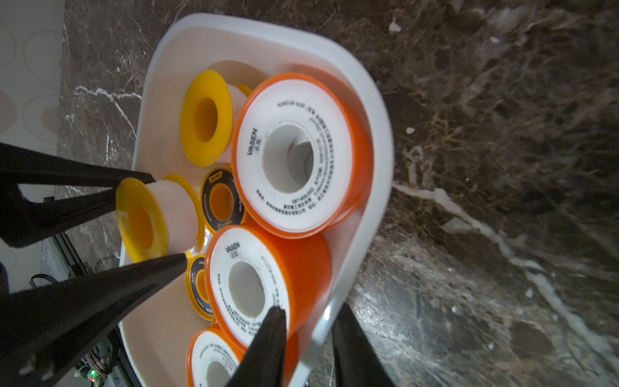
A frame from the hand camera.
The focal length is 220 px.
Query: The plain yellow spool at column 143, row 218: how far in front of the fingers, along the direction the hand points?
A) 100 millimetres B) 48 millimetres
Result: B) 48 millimetres
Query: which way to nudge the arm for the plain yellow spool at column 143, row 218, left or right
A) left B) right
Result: A) left
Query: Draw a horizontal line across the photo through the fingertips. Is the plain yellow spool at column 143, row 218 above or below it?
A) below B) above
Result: B) above
